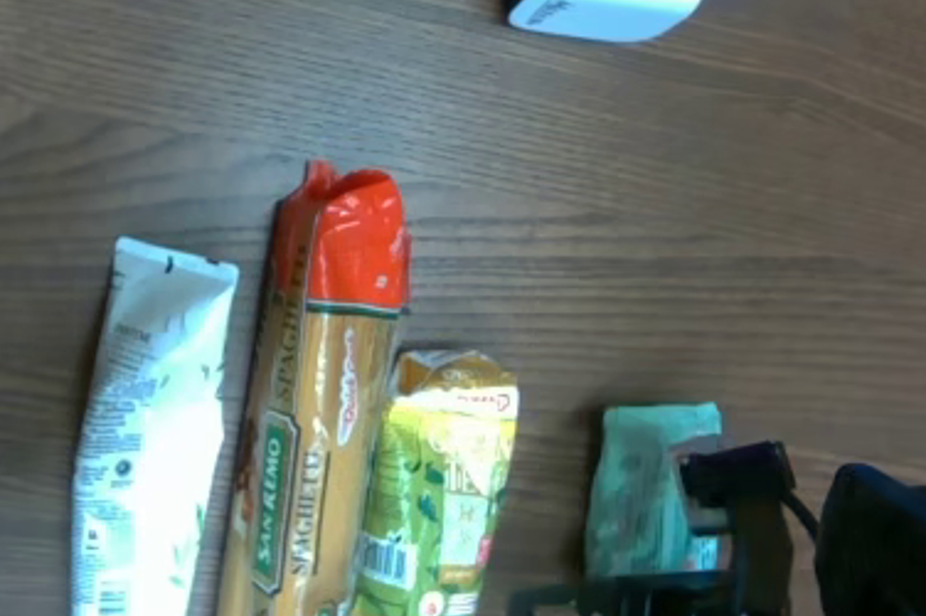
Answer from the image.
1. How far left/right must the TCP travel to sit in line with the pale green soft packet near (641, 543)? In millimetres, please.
136 mm to the right
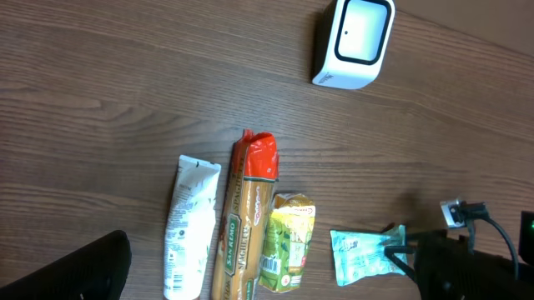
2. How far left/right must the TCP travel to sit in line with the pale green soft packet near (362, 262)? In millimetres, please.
153 mm to the right
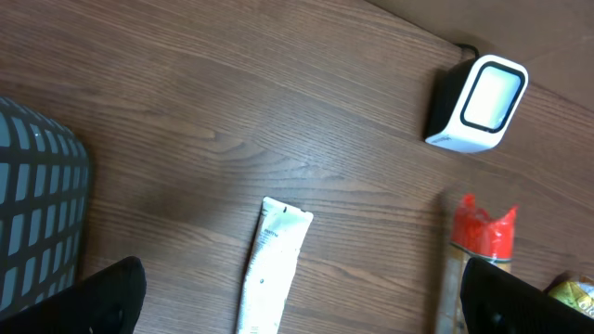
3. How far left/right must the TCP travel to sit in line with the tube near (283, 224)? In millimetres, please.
20 mm to the left
